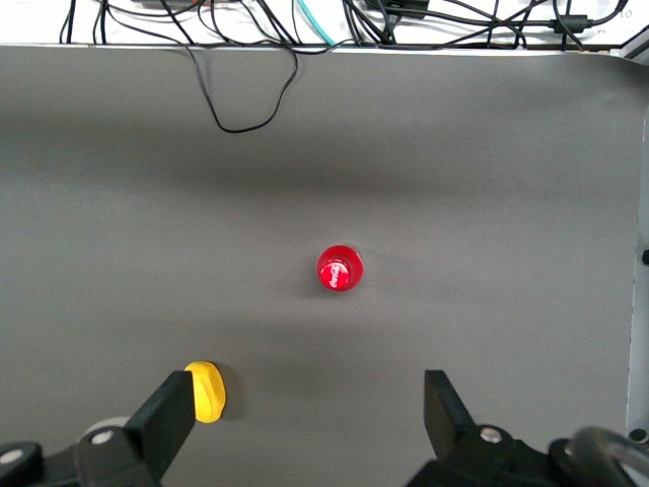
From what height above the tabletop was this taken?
53.2cm
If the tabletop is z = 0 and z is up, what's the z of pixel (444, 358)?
0.0cm
